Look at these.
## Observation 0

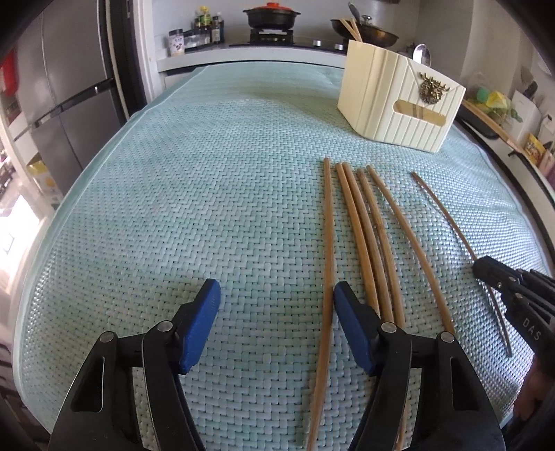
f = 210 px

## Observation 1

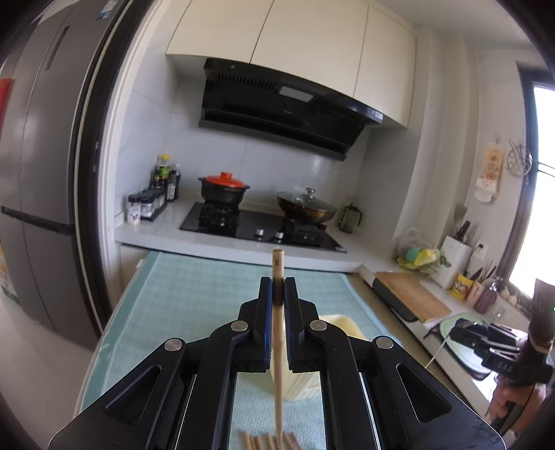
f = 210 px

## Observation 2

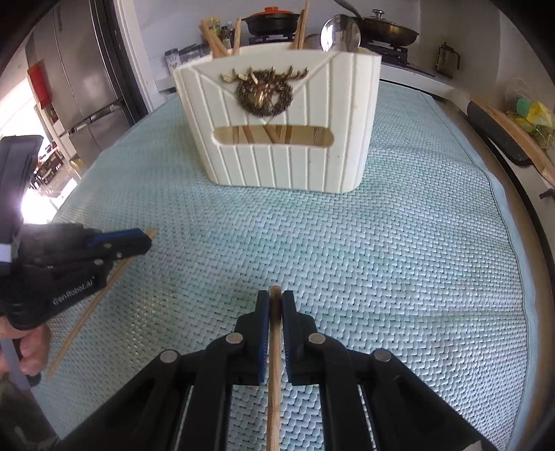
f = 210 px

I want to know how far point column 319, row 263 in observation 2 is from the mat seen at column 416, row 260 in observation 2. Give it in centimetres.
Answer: About 8.1 cm
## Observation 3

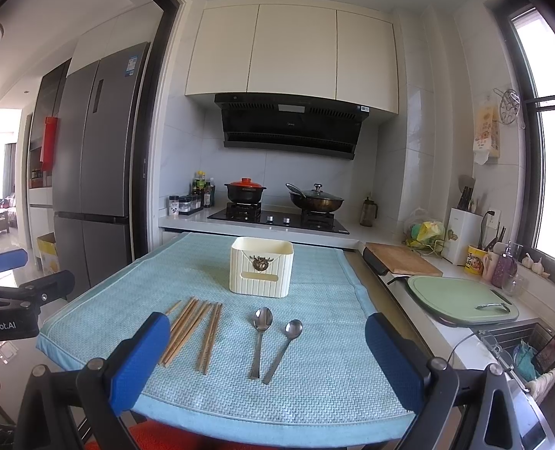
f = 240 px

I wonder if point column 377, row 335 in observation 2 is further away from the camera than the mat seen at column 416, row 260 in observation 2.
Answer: No
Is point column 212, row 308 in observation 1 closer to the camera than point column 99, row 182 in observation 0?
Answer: No
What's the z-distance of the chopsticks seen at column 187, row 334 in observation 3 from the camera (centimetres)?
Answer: About 40.5 cm
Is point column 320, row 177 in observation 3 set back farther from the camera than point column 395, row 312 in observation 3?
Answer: Yes
